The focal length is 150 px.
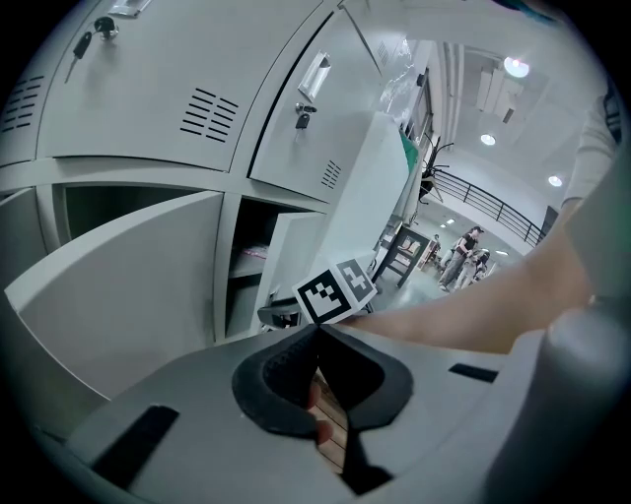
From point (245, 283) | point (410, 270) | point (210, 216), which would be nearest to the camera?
point (210, 216)

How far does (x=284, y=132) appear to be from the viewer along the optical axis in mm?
201

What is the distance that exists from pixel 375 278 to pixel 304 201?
60.93 inches

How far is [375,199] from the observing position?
0.573 metres

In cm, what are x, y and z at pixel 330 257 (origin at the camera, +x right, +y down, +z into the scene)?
(4.9, 2.1, 50.6)

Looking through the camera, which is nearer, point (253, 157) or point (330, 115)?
point (253, 157)

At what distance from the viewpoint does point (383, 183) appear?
1.785 ft

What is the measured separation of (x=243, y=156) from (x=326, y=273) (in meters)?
0.218

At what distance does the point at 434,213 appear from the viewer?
3.825 m

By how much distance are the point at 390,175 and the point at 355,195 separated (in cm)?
23.8

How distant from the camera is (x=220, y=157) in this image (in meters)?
0.172

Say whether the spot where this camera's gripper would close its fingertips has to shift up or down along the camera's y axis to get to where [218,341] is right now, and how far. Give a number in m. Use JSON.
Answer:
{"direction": "down", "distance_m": 0.213}

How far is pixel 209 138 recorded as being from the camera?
0.146 meters

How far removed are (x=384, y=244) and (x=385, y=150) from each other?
11.928ft

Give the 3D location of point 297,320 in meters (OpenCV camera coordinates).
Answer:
(-0.027, 0.097, 0.196)

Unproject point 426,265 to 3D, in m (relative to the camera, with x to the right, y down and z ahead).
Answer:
(2.901, 0.373, 3.393)

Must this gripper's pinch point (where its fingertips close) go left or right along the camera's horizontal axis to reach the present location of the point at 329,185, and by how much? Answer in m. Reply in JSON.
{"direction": "right", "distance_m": 0.028}

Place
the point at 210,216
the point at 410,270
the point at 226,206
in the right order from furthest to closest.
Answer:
the point at 410,270 → the point at 226,206 → the point at 210,216

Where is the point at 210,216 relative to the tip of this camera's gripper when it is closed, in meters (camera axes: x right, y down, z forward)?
(-0.167, -0.106, 0.083)

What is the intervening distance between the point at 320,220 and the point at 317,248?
0.105 meters

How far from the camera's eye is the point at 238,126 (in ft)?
0.537

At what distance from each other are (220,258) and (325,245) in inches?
12.80

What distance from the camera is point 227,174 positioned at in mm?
194

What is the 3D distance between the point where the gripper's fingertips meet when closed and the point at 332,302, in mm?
55

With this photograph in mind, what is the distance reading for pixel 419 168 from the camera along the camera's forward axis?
0.931 meters

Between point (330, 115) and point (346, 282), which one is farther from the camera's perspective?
point (330, 115)

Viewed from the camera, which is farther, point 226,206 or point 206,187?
point 226,206
